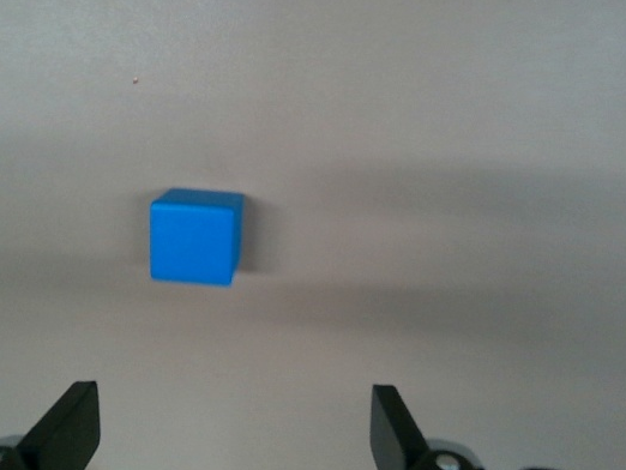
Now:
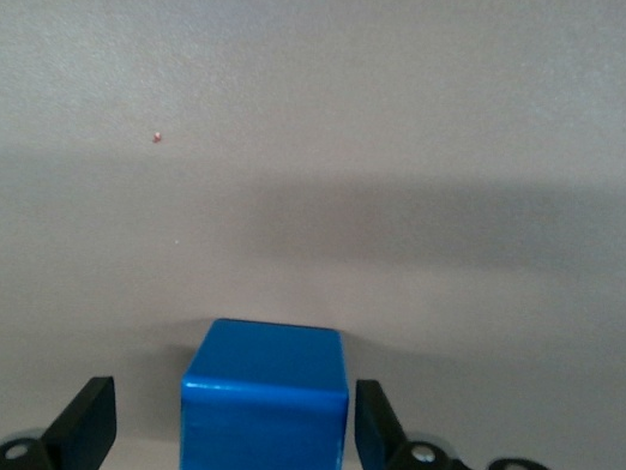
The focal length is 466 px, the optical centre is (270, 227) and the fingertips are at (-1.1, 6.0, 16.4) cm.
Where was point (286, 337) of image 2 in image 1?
[210, 194]
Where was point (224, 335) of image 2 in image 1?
[174, 192]
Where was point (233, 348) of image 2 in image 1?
[179, 196]
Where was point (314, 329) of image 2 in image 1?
[228, 193]
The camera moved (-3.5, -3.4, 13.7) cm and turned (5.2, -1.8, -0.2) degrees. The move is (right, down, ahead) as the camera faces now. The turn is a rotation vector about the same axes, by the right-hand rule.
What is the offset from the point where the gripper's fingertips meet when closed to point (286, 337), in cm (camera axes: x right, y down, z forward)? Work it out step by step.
Match in image 1: (210, 194)
Lens distortion: small
Without the rotation = (210, 194) rotated by (-5.2, 1.8, 0.2) degrees = (225, 236)
Shift in y = 236 − 337 = -101 px
Pixels from centre = 236 − 227 = 9 px
Depth = (focal length × move down − pixels from centre × move ahead) / shift = (466 × (-3.4) − 9 × 13.7) / (-101) = (-1584.4 − 123.3) / (-101) = -1707.7 / (-101) = 16.9 cm
Right of the camera = (x − centre x) × depth / focal length = (286 − 270) × 16.9 / 466 = 0.6 cm
Down from the camera = (y − centre y) × depth / focal length = (337 − 227) × 16.9 / 466 = 4.0 cm
Offset = (right, down, depth) − fingertips = (0.6, 4.0, 16.9) − (-1.1, 6.0, 16.4) = (1.7, -2.0, 0.5) cm
Would closing now pinch that exact spot? no
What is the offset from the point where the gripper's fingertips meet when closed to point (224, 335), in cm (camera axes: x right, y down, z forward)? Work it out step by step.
Match in image 1: (174, 192)
Lens distortion: small
Without the rotation = (174, 192) rotated by (-5.2, 1.8, 0.2) degrees = (189, 234)
Shift in y = 234 − 335 = -101 px
Pixels from centre = 234 − 227 = 7 px
Depth = (focal length × move down − pixels from centre × move ahead) / shift = (466 × (-3.4) − 7 × 13.7) / (-101) = (-1584.4 − 95.9) / (-101) = -1680.3 / (-101) = 16.6 cm
Right of the camera = (x − centre x) × depth / focal length = (224 − 270) × 16.6 / 466 = -1.6 cm
Down from the camera = (y − centre y) × depth / focal length = (335 − 227) × 16.6 / 466 = 3.8 cm
Offset = (right, down, depth) − fingertips = (-1.6, 3.8, 16.6) − (-1.1, 6.0, 16.4) = (-0.5, -2.2, 0.2) cm
Would closing now pinch that exact spot? no
